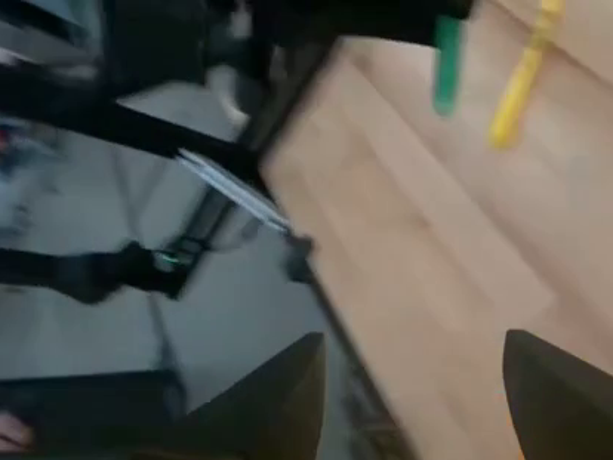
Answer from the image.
If a sensor reports each object's distance from the lens in meters, which reading would be higher, the yellow marker at (502, 132) or the green marker at (446, 24)? The yellow marker
Seen from the wrist camera, if a straight sideways move brings the gripper against the yellow marker at (502, 132), which side of the yellow marker at (502, 132), left or right, stays untouched? Right
